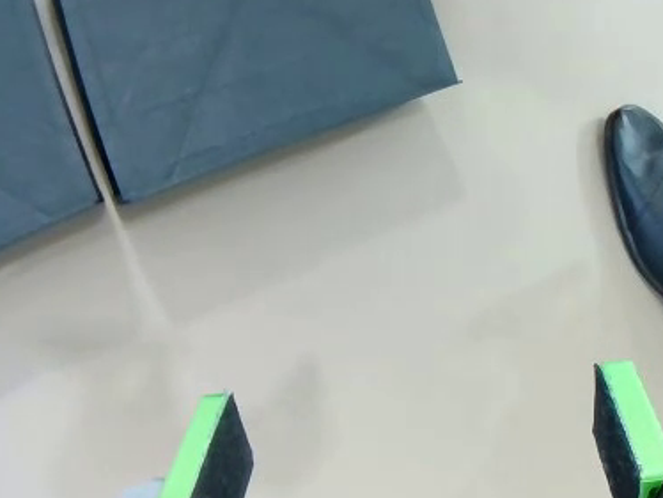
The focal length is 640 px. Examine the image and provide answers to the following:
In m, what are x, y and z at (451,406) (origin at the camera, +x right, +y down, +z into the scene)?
(0.077, 0.104, 0.408)

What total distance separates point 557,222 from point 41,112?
1.160ft

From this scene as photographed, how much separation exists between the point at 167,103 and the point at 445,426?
26.2cm

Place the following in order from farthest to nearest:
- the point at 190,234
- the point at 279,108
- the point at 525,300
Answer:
the point at 525,300 > the point at 190,234 > the point at 279,108

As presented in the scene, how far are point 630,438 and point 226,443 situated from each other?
8.0 cm

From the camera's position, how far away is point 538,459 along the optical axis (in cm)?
41.6

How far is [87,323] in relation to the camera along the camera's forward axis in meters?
0.363

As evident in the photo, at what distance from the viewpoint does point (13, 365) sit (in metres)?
0.347

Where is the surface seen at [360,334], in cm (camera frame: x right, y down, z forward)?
(1.8, 5.4, 40.3)

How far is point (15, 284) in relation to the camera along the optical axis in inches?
13.99

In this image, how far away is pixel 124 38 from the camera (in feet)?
1.043

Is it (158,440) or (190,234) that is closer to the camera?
(158,440)

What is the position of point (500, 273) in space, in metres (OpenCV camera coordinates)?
(0.117, 0.018, 0.435)

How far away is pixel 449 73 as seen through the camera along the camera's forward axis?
38.0 cm

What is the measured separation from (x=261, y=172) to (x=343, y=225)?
0.204ft

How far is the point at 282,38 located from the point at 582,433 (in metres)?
0.336

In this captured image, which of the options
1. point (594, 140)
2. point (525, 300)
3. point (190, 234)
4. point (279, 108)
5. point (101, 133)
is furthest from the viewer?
point (594, 140)

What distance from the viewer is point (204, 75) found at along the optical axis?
334mm

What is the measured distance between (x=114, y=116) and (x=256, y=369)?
6.63 inches

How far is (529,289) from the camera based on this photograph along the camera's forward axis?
437 millimetres

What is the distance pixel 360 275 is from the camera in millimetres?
410

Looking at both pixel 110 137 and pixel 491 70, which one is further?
pixel 491 70

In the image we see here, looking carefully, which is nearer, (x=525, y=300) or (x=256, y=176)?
(x=256, y=176)
